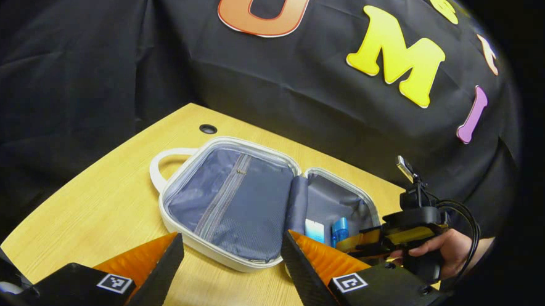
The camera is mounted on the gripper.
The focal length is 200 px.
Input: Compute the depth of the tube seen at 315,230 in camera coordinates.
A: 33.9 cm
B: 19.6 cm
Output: A: 33.9 cm
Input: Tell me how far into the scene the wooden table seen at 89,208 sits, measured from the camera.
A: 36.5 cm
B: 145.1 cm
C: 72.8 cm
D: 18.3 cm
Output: D: 18.3 cm
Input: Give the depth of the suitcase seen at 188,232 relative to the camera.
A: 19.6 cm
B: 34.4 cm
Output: A: 19.6 cm
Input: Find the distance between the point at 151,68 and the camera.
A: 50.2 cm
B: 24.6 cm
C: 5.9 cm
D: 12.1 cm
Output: A: 50.2 cm
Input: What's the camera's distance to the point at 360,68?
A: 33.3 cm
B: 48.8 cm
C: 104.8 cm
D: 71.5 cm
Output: B: 48.8 cm
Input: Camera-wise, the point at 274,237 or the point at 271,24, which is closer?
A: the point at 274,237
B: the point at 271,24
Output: A: the point at 274,237
